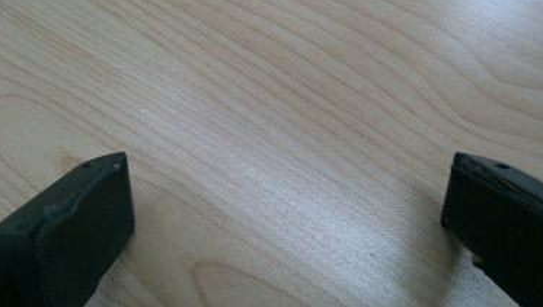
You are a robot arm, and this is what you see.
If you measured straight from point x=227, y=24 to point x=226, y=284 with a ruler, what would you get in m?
0.101 m
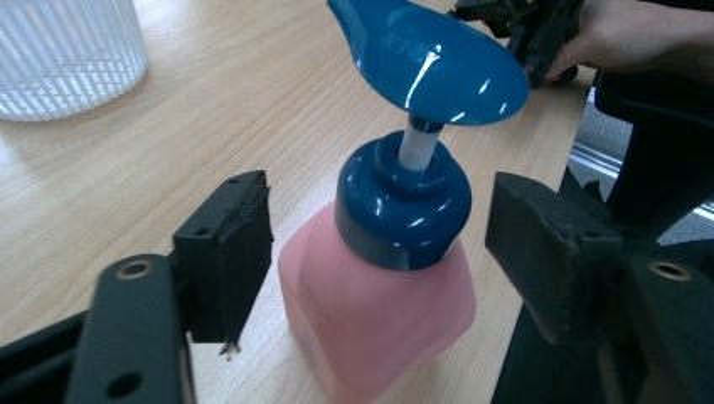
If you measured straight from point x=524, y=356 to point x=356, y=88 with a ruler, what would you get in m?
0.250 m
